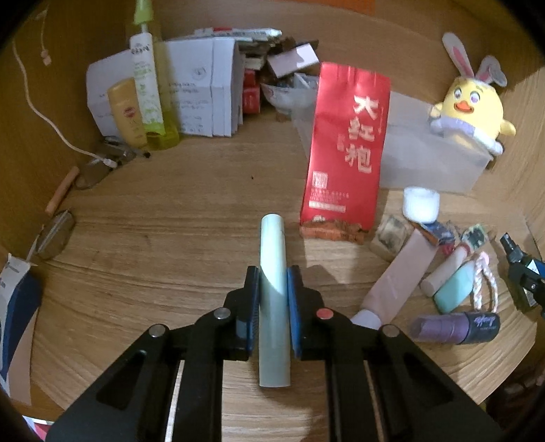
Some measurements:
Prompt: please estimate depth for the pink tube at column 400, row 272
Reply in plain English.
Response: 12.9 cm or so.

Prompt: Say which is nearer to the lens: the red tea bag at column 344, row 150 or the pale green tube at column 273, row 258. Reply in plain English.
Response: That's the pale green tube.

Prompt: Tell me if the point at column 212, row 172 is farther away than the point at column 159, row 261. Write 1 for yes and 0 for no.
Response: 1

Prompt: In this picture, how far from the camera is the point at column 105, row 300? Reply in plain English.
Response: Somewhere near 11.7 cm.

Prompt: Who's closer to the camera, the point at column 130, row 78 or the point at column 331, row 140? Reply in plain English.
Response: It looks like the point at column 331, row 140 is nearer.

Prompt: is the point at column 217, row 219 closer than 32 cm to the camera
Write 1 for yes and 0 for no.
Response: 1

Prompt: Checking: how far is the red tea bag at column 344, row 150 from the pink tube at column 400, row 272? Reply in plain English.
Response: 9.5 cm

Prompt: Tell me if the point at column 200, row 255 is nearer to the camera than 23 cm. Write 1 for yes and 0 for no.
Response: 1

